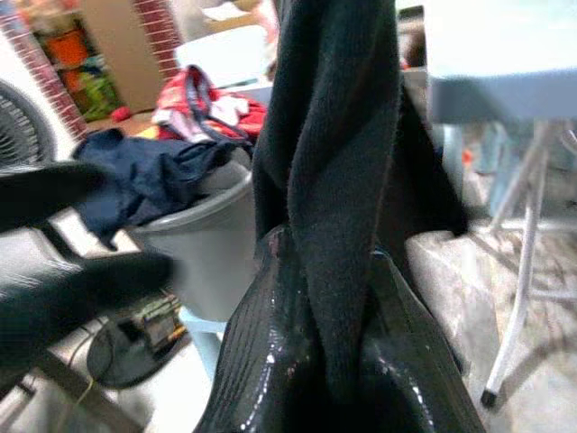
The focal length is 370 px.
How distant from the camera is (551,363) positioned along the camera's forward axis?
81.9cm

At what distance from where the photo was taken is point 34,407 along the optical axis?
0.988 m

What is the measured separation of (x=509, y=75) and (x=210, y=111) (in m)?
0.463

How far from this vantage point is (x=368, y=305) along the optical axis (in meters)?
0.061

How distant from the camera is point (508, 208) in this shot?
0.811 metres

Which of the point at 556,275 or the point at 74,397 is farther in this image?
the point at 556,275

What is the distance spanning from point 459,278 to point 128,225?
899mm

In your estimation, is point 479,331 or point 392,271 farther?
point 479,331

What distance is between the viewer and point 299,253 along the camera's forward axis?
0.064m

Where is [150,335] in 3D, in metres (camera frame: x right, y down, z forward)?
(-0.376, 0.325, 0.975)

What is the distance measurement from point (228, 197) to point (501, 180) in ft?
3.105

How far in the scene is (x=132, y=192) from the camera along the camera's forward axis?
505 mm

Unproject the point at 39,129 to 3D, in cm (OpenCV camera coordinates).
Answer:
(-45.7, -15.6, 65.6)

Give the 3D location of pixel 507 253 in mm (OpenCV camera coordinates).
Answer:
(639, 112, 1059)

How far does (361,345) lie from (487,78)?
0.296 m

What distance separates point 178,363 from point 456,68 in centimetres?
98.7

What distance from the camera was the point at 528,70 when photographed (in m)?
0.273

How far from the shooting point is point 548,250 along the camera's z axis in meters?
1.039

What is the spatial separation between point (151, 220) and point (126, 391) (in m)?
0.709

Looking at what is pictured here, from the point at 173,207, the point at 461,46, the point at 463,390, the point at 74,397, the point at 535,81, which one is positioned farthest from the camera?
the point at 74,397

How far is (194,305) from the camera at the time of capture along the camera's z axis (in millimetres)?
680

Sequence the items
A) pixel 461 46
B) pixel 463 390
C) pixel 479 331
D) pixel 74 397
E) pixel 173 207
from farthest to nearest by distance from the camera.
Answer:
pixel 479 331
pixel 74 397
pixel 173 207
pixel 461 46
pixel 463 390

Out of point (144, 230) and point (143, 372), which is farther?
point (143, 372)
